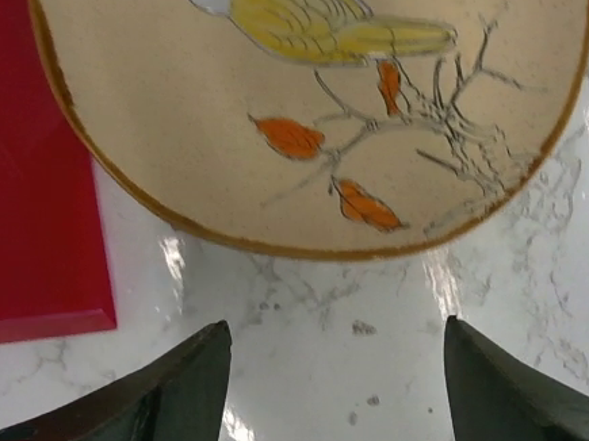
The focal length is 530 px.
On which side should I place a label so it sits over the red board near (3, 263), right or left? left
Which half of the photo would a careless crop have to discard to lose the part of the red board near (3, 263), right or left? left
